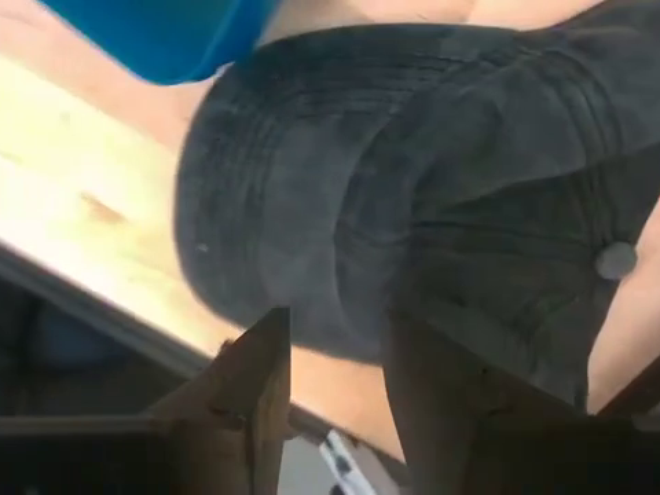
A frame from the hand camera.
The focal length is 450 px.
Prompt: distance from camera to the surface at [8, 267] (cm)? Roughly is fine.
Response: It's 26 cm away.

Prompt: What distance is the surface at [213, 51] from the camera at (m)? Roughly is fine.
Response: Somewhere near 0.14 m.

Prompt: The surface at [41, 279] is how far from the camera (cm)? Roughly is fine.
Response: About 27 cm.

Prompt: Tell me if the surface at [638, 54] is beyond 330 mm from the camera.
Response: no

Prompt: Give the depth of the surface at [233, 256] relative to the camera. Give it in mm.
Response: Roughly 228 mm.

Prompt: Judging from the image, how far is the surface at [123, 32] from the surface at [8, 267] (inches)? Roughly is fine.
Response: About 8 in apart.

